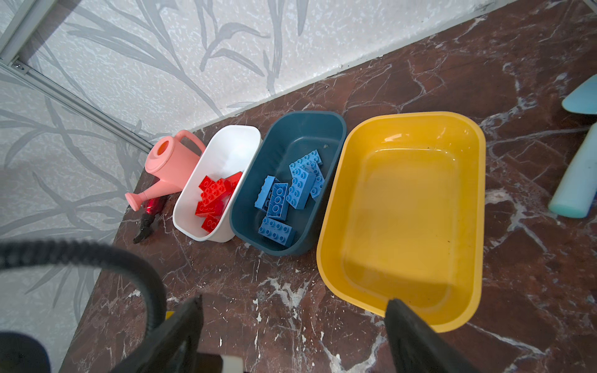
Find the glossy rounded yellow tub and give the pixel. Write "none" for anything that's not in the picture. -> (333, 210)
